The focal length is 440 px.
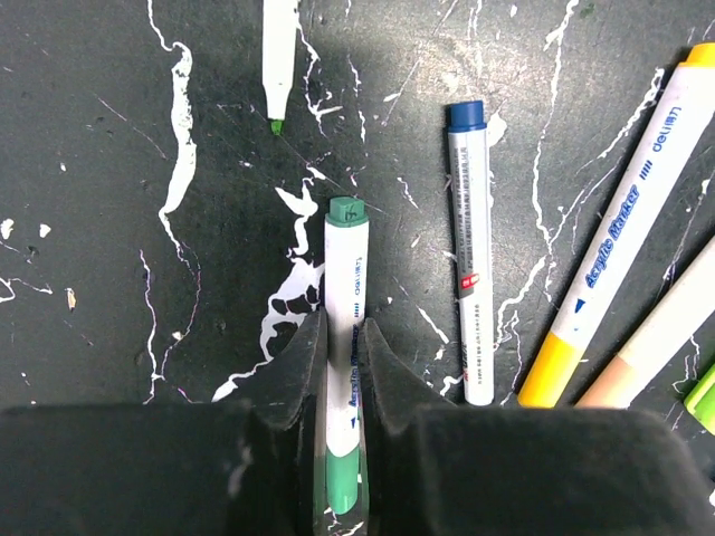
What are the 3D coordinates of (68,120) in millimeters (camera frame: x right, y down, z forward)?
(-82, -44, 126)

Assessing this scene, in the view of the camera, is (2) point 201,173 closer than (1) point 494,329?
Yes

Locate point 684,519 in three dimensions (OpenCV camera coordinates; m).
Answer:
(0.022, 0.017, 0.029)

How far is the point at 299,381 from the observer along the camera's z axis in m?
0.09

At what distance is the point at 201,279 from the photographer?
0.14 m

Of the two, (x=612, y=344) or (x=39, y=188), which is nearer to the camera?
(x=39, y=188)

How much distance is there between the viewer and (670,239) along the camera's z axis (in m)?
0.14

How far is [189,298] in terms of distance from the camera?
0.15 meters

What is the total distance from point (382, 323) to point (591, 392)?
0.266 ft

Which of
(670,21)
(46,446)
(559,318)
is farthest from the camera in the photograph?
(559,318)

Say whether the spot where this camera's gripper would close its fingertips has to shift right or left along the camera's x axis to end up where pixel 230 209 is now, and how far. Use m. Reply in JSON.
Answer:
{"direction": "left", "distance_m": 0.035}

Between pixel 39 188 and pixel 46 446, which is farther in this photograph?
pixel 39 188

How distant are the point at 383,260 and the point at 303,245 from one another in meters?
0.03

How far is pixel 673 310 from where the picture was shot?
0.14 meters

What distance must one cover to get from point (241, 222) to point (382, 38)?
0.07 m

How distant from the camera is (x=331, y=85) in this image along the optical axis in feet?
0.40

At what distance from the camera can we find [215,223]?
0.14 m

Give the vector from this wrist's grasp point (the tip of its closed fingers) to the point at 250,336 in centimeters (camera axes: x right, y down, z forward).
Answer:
(-3.2, 0.4, 0.3)

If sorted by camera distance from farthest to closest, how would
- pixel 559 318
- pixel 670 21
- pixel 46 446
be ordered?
pixel 559 318
pixel 670 21
pixel 46 446

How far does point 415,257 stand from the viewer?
0.14 m

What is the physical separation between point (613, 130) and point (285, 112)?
0.10 meters

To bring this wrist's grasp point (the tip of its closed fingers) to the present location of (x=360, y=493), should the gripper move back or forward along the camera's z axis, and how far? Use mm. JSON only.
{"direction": "forward", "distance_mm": 30}

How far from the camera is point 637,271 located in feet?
0.47

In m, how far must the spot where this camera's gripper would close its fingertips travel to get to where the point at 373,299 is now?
0.01

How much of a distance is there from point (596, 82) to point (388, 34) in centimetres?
6.1

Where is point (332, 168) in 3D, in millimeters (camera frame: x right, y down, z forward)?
(-5, -31, 131)

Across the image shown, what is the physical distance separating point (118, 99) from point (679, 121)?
157 millimetres
